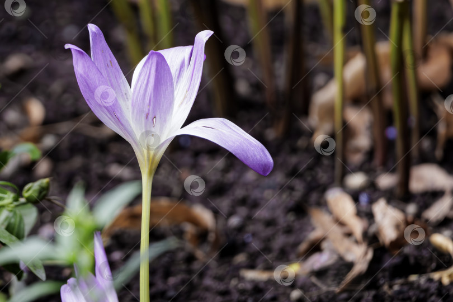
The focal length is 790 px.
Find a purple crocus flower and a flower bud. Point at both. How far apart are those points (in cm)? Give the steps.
Purple crocus flower: at (157, 101), depth ≈ 28.4 cm
Flower bud: at (36, 190), depth ≈ 31.5 cm
Difference across the image ≈ 6.1 cm
Depth difference = 31.5 - 28.4 = 3.1 cm
Distance = √(difference across the image² + depth difference²) = √(6.1² + 3.1²) = 6.8 cm
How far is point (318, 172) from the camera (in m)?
0.482
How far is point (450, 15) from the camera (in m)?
0.596
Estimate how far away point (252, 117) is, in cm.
54.2
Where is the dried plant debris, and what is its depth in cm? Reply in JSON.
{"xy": [169, 217], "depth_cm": 44.4}
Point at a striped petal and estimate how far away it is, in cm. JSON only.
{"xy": [231, 141], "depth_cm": 26.8}
